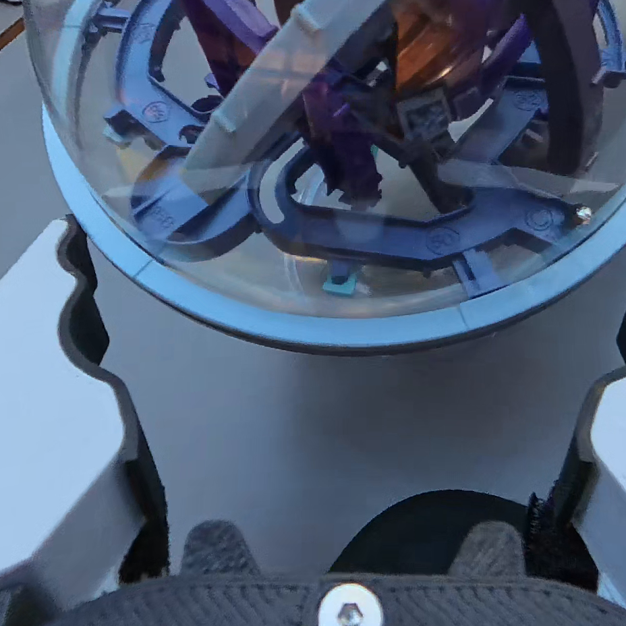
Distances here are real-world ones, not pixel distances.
Q1. How far is point [416, 249] from point [344, 216]?
A1. Estimated: 0.016 meters.

Q2. How far is point [100, 478] from point [242, 54]?
A2. Estimated: 0.069 meters.

Q3. How far is point [417, 3] from point [459, 471]?
A3. Estimated: 0.138 meters.

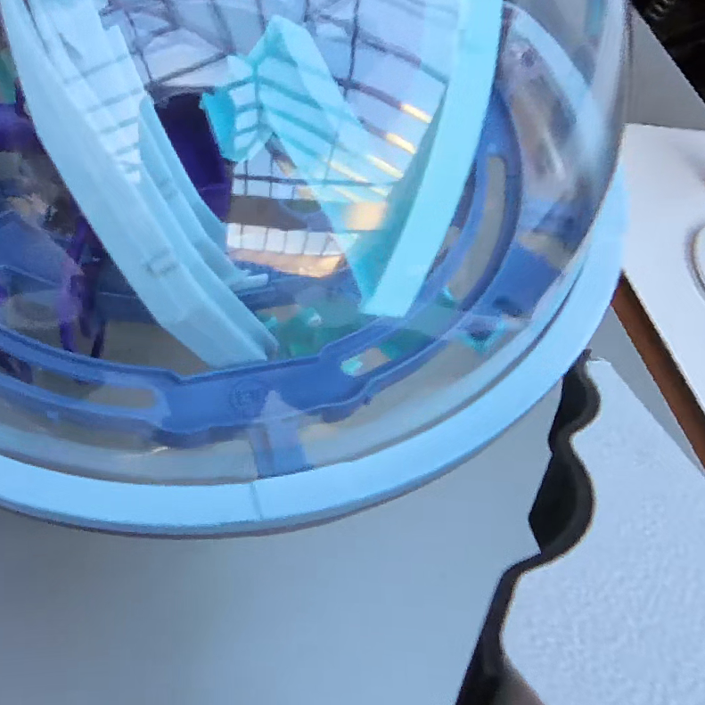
Q4. How far is the maze ball at pixel [175, 44] from point [310, 217]?
A4. Estimated: 0.029 meters.

Q5. How far is point [406, 575] from point [570, 357]?
A5. Estimated: 0.124 meters.

Q6. How far is point [10, 327] from point [636, 612]?
A6. Estimated: 0.085 meters.

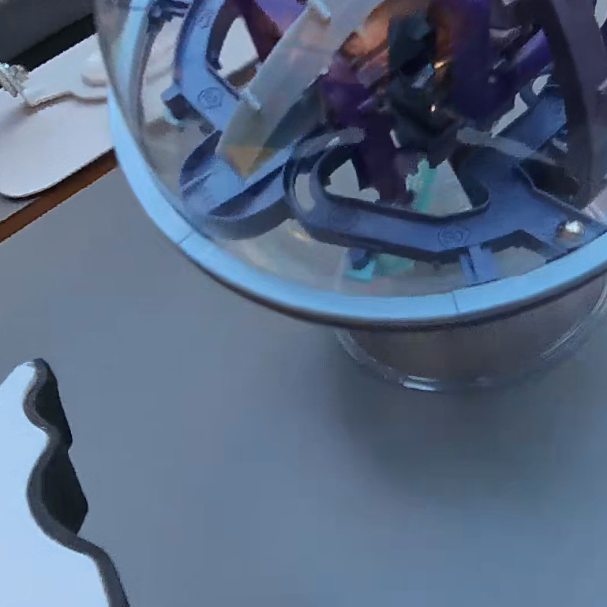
Q7. How far is point [470, 116] from the smooth grey table at pixel [389, 569]?
A7. Estimated: 0.125 meters.

Q8. How far is point [539, 159] from the maze ball at pixel [417, 20]?
A8. Estimated: 0.039 meters.

Q9. How far is point [122, 421] from point [77, 285]?
A9. Estimated: 0.098 meters.

